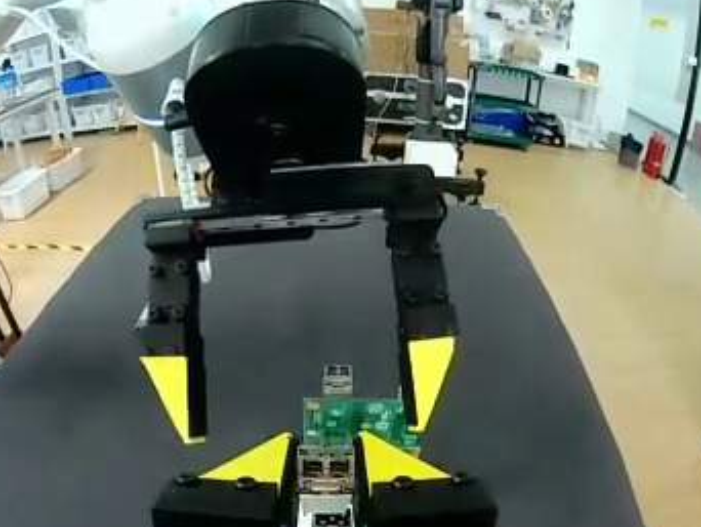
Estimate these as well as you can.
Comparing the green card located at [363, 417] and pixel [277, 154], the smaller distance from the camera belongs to pixel [277, 154].
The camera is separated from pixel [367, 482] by 3.4 inches.
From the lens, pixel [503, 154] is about 134.7 inches away.
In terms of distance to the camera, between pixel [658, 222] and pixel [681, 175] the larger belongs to pixel [681, 175].
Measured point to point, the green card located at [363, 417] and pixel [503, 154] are 141.2 inches apart.
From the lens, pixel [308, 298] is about 20.6 inches away.
